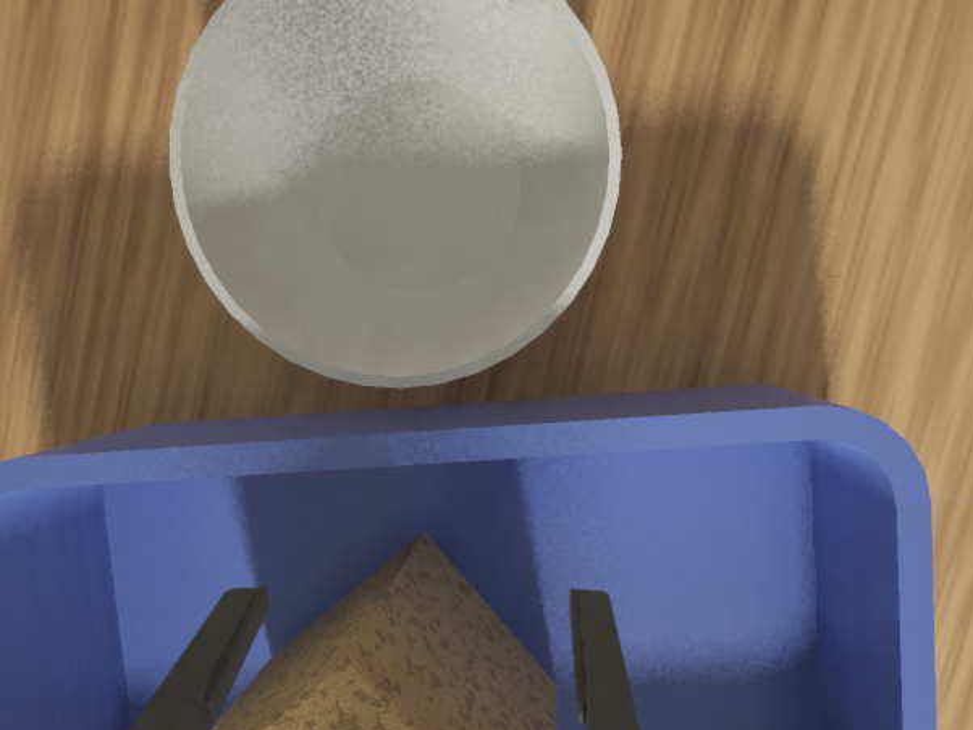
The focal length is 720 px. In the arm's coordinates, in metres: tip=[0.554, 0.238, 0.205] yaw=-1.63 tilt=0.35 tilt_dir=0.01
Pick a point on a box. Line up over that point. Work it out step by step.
Box: pixel (395, 688)
Spot straight below the gripper: (484, 460)
Error right in the image ~ -0.011 m
Error up in the image ~ -0.033 m
Image right, in the arm's axes = (cos(yaw), sin(yaw)) = (cos(-1.63), sin(-1.63)) = (-0.059, -0.998)
Image up, in the arm's axes = (-sin(yaw), cos(yaw)) = (0.998, -0.059)
Move = error right * image right + error up * image up = -0.011 * (-0.059, -0.998) + (-0.033) * (0.998, -0.059) = (-0.032, 0.013) m
Target = tip + move = (0.554, 0.238) + (-0.032, 0.013) = (0.522, 0.251) m
Distance to move = sqrt((-0.032)**2 + 0.013**2) = 0.035 m
Lined up before moving (within 0.02 m)? 0.035 >= 0.02, so no
